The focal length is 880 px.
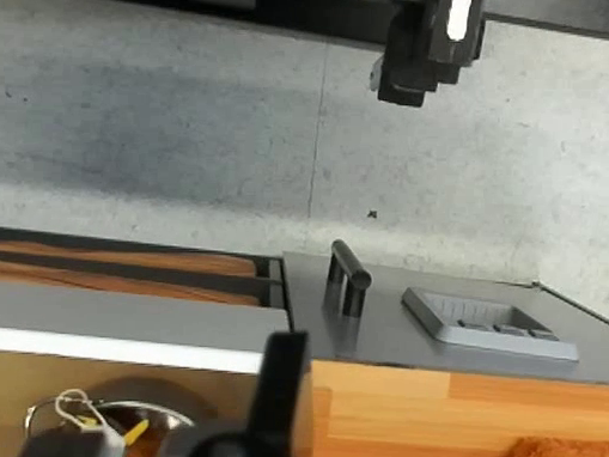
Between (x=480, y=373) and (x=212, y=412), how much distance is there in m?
0.180

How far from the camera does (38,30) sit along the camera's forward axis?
104.4 cm

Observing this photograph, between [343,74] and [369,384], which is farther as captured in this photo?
[343,74]

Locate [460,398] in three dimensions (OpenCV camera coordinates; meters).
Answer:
(0.095, 0.104, 0.525)

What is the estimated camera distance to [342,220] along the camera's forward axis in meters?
1.075

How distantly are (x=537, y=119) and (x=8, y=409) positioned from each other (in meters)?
0.717

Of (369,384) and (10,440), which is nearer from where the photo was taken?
(369,384)

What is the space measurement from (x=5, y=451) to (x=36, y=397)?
0.145ft

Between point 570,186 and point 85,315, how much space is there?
69.7cm

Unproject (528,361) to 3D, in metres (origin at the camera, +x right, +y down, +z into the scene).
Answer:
(0.157, 0.094, 0.599)

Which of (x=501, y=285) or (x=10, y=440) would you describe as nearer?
(x=10, y=440)

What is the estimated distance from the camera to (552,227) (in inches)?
42.67

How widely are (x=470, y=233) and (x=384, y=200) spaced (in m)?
0.117

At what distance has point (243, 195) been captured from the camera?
3.508 feet

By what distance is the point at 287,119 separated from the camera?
1.059m

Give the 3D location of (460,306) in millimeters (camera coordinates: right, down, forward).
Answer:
(140, 70, 775)

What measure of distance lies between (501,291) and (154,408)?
536 mm

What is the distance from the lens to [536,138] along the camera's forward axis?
106.9cm

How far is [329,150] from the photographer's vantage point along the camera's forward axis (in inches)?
41.90

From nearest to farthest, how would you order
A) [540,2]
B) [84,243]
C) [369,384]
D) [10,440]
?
[540,2] → [369,384] → [10,440] → [84,243]

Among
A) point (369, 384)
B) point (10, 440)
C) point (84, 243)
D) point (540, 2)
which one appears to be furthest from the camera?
point (84, 243)

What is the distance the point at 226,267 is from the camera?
3.066ft

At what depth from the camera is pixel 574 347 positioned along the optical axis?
2.272ft
